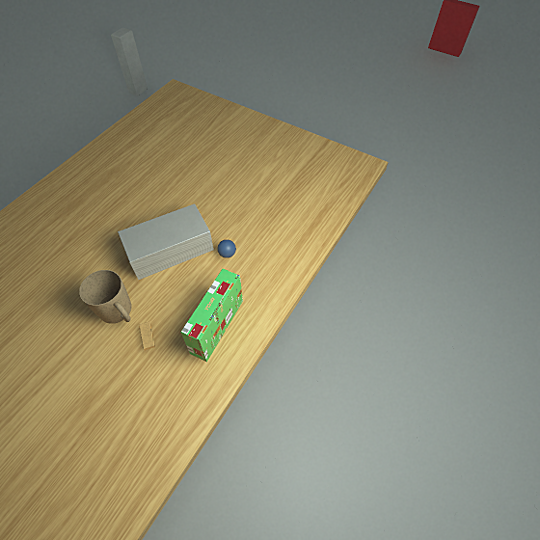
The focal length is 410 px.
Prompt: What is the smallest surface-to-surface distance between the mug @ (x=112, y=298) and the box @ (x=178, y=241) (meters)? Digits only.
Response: 0.039

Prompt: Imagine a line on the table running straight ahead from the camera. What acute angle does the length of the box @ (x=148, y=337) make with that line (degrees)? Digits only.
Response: 19

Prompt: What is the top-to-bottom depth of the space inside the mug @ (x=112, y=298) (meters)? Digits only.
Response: 0.077

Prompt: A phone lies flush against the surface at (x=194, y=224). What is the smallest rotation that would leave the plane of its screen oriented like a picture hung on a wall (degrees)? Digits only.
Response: 90

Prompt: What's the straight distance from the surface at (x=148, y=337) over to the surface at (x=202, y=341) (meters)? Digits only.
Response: 0.145

